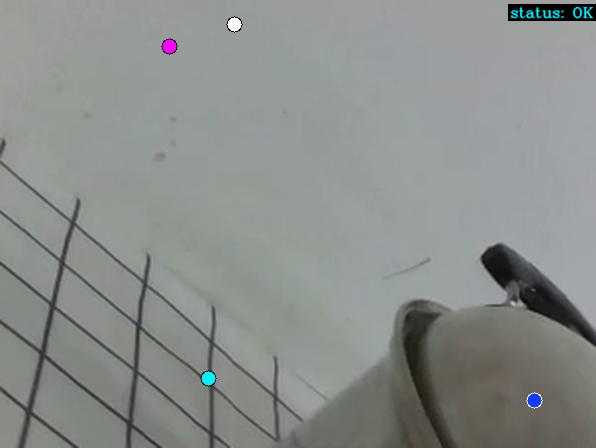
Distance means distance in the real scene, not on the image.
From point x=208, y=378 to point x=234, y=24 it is 16.3cm.
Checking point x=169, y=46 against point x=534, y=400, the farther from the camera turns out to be point x=169, y=46.
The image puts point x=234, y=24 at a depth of 54.6cm.
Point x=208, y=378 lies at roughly 54.6cm from the camera.
